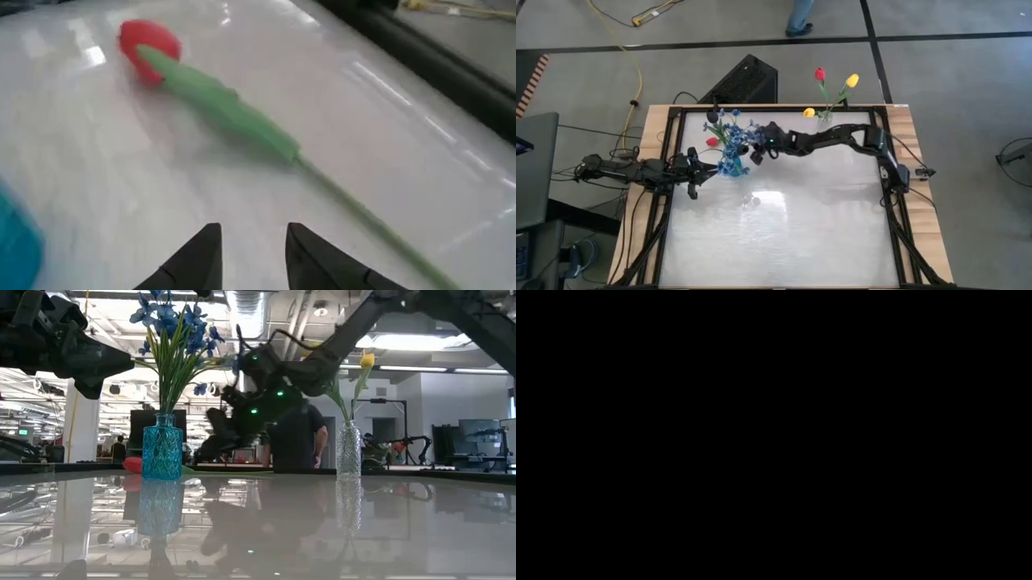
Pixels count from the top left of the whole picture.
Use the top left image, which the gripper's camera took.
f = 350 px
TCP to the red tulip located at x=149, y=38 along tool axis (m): 0.16
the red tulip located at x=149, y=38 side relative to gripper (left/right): left
